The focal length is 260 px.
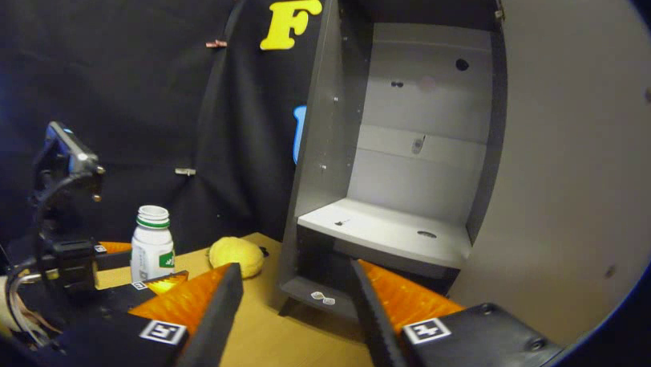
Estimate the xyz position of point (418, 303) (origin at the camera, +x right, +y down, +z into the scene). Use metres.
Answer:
(0.043, 0.062, 0.100)

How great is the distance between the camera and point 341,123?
54.4cm

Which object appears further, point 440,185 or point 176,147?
point 176,147

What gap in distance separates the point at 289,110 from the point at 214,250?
1.974 feet

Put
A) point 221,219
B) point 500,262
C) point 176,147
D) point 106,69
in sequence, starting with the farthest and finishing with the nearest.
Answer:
point 221,219
point 176,147
point 106,69
point 500,262

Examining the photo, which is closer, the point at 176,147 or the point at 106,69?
the point at 106,69

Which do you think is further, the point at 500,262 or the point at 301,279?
the point at 301,279

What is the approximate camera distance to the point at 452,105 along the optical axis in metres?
0.57

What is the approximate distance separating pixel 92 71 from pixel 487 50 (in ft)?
4.11

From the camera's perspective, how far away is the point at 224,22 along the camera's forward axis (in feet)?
3.08

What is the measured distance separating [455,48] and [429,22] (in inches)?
4.39

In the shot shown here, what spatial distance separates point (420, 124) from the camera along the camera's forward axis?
606 mm

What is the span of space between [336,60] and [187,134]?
30.33 inches

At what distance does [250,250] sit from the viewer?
0.68 metres

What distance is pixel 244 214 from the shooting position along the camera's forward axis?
3.241 ft

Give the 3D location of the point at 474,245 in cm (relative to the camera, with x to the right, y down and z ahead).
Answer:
(23.2, 11.5, 34.5)

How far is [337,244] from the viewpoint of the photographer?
28.42 inches

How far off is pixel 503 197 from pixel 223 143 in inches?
38.90

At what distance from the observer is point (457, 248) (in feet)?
1.41

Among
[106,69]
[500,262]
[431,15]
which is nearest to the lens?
[500,262]

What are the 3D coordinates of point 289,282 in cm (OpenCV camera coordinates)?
(-7.4, 25.5, 54.2)

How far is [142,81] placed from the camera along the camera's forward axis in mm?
710

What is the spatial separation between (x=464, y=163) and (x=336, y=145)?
0.32 metres
